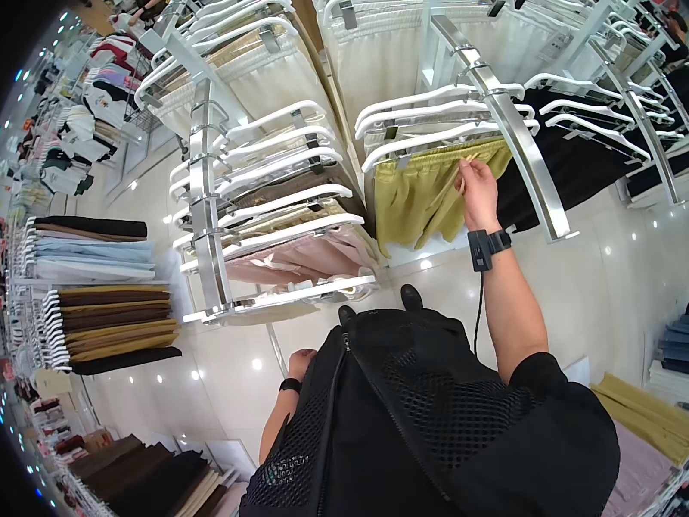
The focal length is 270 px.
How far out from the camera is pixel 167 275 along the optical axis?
1552 mm

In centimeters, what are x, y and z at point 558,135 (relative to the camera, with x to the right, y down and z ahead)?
(45.5, -27.7, 38.7)

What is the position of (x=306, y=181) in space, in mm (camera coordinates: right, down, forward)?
(-74, -146, 488)

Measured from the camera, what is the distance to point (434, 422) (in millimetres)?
195

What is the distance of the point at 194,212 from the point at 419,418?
13.68 inches

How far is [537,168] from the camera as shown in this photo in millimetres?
228

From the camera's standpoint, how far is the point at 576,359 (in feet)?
3.779

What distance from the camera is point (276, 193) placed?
0.504 meters

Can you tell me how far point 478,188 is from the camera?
0.420m

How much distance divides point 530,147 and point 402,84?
15.55 inches

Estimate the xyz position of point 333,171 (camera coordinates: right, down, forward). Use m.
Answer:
(-0.023, -0.161, 0.477)

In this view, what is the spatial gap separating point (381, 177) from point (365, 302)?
3.734 feet

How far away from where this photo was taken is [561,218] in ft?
0.723

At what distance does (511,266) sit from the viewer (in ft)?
1.261

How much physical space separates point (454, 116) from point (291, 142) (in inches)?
13.73

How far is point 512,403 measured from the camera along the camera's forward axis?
0.187 m

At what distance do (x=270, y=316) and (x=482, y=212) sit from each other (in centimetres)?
57.2
